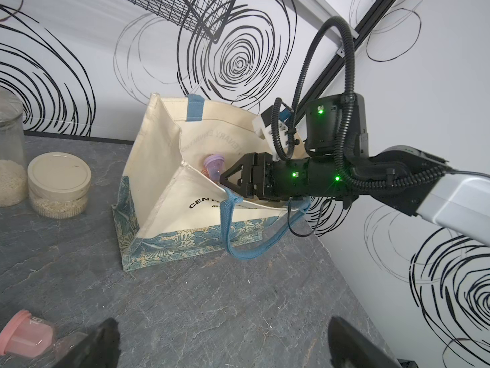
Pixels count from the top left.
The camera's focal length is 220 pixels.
> If this photo were printed on thin paper and viewed from the front, which side would the cream canvas bag at x=168, y=203 be on, right or left?
[A] left
[B] right
A
> Where would you grab the pink hourglass, its left or right side, to pull it out toward the nearest side edge of the image?
[A] right
[B] left
B
